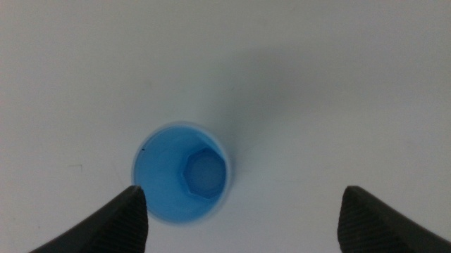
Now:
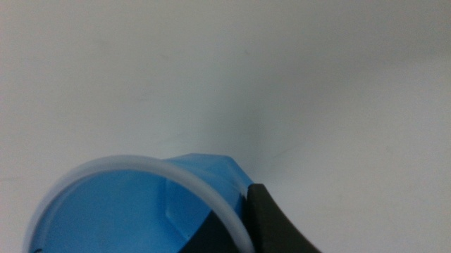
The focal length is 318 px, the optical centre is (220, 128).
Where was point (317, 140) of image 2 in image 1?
[269, 140]
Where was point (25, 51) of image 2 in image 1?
[92, 84]
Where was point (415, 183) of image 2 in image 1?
[326, 166]
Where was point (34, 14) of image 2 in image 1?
[99, 62]
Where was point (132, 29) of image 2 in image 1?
[160, 73]
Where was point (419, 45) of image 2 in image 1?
[327, 85]
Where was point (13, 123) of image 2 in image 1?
[80, 129]
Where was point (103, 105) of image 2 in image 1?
[139, 118]
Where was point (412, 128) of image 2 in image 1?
[324, 133]
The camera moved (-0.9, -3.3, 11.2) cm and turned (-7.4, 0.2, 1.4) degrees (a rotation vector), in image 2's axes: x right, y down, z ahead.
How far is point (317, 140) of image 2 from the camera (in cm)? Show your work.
Match in image 1: (269, 140)
Lens distortion: small
Without the rotation = (269, 140) rotated by (7.4, -0.2, -1.4) degrees = (268, 98)
Disparity in x = 268 − 317 = -49 px
Pixels from centre = 268 − 220 = 48 px
Depth = (focal length × move right − pixels from centre × move ahead) ÷ disparity = (318 × (-0.9) − 48 × 11.2) ÷ (-49) = (-286.2 − 537.6) ÷ (-49) = -823.8 ÷ (-49) = 16.8 cm
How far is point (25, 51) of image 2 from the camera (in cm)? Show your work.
Match in image 1: (92, 84)
Lens distortion: small
Without the rotation = (92, 84) rotated by (7.4, -0.2, -1.4) degrees = (86, 44)
Disparity in x = 86 − 25 = 61 px
Pixels from centre = 86 − 220 = -134 px
Depth = (focal length × move right − pixels from centre × move ahead) ÷ disparity = (318 × (-0.9) − (-134) × 11.2) ÷ 61 = (-286.2 − (-1500.8)) ÷ 61 = 1214.6 ÷ 61 = 19.9 cm
